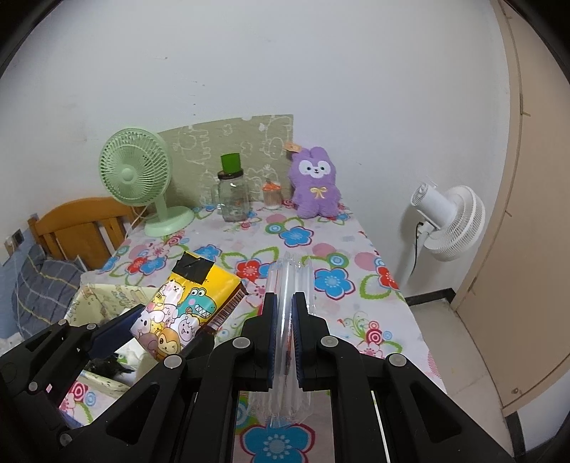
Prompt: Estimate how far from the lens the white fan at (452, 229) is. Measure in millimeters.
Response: Roughly 558mm.

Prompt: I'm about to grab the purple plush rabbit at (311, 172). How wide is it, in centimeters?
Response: Roughly 11.9cm.

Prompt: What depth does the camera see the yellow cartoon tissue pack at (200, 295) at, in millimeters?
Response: Roughly 123mm.

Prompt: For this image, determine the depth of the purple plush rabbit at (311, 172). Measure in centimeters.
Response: Roughly 58.6cm.

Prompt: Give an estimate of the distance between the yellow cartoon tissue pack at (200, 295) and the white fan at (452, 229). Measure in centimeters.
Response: Roughly 74.4cm.

